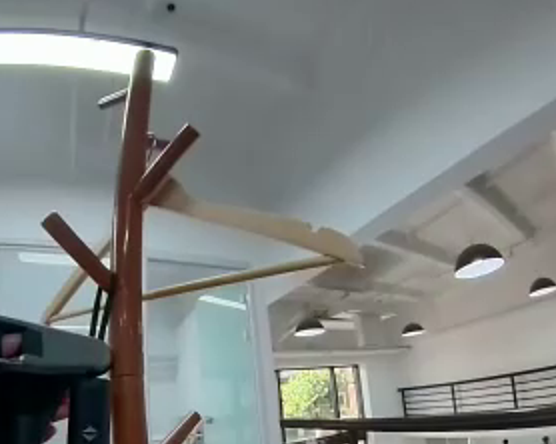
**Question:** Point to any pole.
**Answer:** <129, 261>

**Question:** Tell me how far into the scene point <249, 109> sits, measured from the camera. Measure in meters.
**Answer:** Estimated at 2.71m.

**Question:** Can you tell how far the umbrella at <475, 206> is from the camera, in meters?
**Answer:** No umbrella in view, so I can't say.

